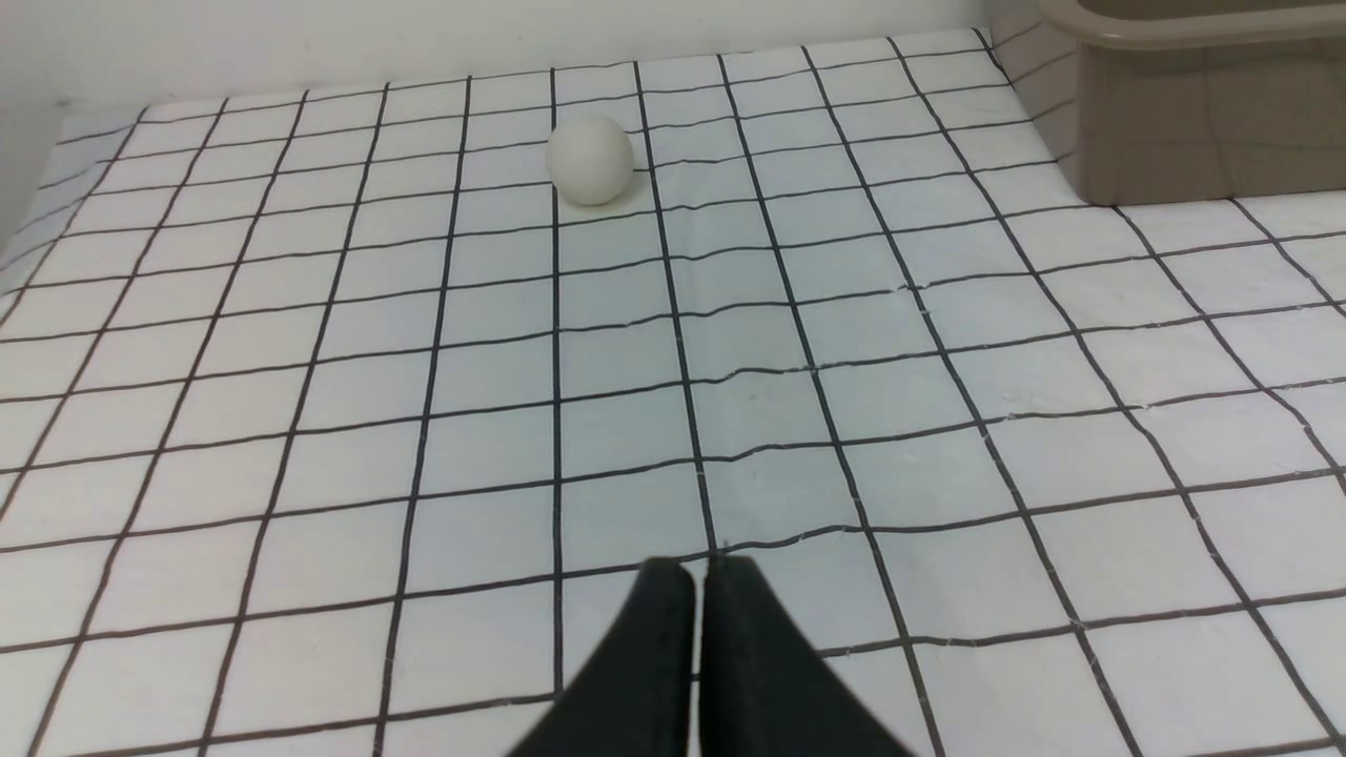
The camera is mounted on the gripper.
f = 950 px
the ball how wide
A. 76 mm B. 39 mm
B
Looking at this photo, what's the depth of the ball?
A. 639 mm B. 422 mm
B
